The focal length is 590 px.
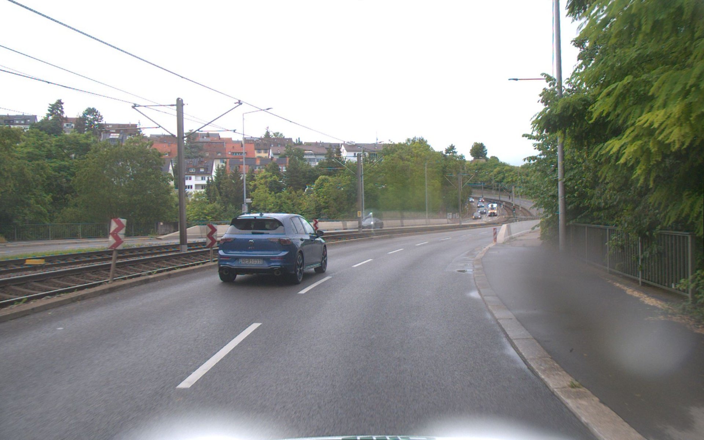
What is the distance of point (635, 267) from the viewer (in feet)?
37.2

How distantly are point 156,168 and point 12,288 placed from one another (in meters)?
34.3

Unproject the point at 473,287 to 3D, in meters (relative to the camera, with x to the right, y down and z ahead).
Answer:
(2.35, 1.37, 11.97)

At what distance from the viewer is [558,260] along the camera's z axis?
16.7m

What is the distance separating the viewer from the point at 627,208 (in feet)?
38.8

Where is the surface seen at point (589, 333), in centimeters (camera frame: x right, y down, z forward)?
(281, 135, 719)

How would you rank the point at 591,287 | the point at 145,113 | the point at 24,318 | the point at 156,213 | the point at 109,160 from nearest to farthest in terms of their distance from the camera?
the point at 24,318
the point at 591,287
the point at 145,113
the point at 109,160
the point at 156,213

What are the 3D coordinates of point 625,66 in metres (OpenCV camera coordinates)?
(3.58, -1.91, 7.92)

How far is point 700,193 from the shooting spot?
8084 millimetres

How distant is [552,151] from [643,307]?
981 centimetres

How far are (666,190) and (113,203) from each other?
45.9 meters

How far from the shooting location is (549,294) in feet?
34.1

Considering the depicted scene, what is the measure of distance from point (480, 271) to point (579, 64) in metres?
6.74

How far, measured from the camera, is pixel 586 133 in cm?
1034

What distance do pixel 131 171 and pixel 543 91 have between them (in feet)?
111

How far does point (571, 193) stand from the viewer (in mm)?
16405

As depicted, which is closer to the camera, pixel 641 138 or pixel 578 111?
pixel 641 138

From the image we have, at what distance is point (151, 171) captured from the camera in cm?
4325

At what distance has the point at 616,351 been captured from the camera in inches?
247

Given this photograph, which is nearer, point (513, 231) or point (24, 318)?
point (24, 318)

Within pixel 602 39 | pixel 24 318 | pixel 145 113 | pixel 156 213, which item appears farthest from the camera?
pixel 156 213

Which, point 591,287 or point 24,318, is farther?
point 591,287

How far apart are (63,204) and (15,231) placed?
12.8m
